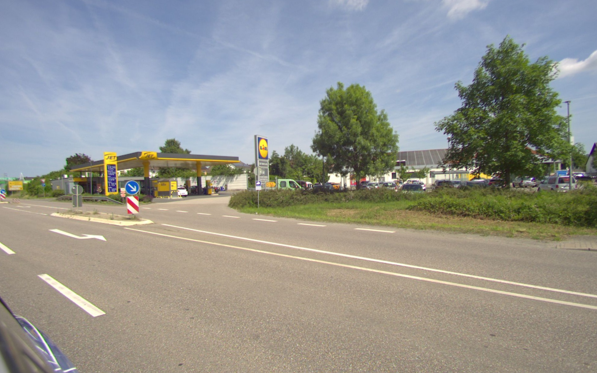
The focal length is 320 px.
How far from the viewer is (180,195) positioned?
145 feet

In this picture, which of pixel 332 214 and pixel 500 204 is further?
pixel 332 214

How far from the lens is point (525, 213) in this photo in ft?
41.4

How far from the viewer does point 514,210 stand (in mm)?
12971

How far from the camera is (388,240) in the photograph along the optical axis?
28.8 ft

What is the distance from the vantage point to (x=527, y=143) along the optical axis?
18.0m

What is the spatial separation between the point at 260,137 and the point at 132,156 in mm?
21505

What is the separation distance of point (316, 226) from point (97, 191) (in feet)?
158

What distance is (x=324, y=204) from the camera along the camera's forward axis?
19.9 metres

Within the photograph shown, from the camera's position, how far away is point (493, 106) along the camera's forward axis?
2074 centimetres

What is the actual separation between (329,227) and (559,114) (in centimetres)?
1613

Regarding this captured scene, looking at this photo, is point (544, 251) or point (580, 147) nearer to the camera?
point (544, 251)

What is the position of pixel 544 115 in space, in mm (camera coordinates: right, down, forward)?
(13133, -3662, 16989)

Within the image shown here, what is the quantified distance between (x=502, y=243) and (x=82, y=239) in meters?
11.9

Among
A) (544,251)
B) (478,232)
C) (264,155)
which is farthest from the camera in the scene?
(264,155)

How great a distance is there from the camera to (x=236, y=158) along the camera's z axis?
51769 millimetres

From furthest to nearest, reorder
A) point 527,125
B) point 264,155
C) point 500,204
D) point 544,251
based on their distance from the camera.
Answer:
point 264,155, point 527,125, point 500,204, point 544,251

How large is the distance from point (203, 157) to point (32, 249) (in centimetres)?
3991

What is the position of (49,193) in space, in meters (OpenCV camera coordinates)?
(-50.14, 1.41, 63.04)

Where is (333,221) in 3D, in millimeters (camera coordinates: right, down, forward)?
(1524, 1477, 13576)

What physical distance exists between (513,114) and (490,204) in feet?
21.0

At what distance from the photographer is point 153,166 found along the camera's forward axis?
1943 inches
